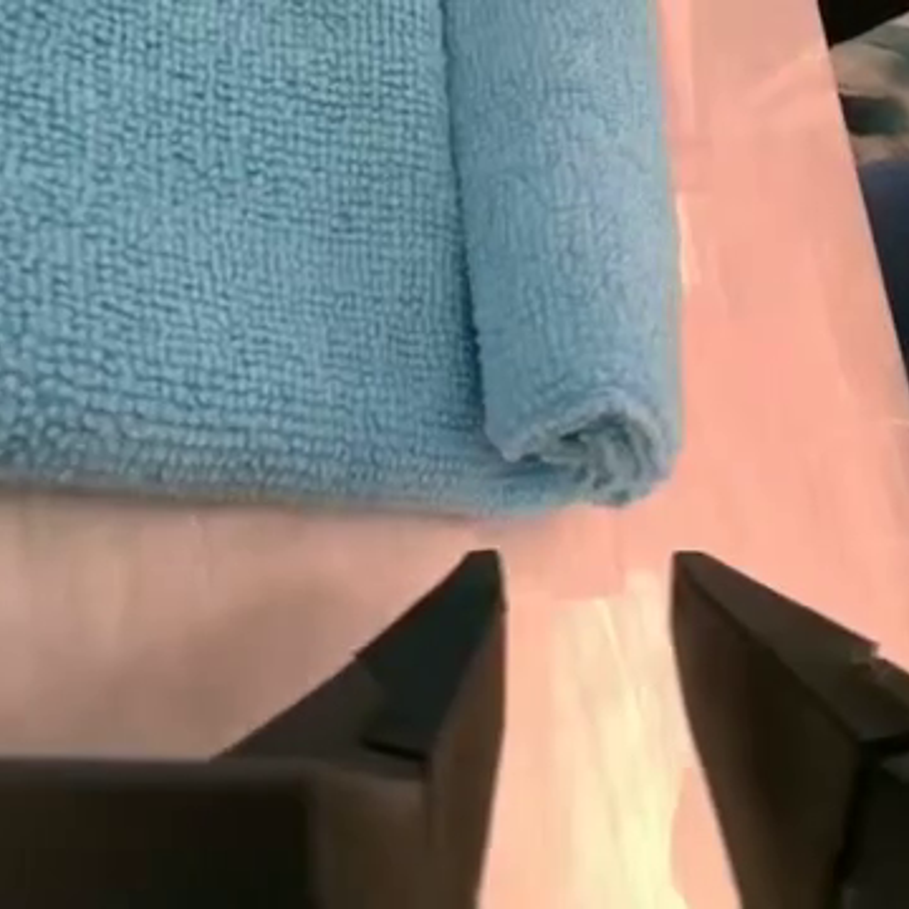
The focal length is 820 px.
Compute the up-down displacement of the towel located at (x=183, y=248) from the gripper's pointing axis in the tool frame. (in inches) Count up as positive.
1.8
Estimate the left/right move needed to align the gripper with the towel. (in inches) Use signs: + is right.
-2.0
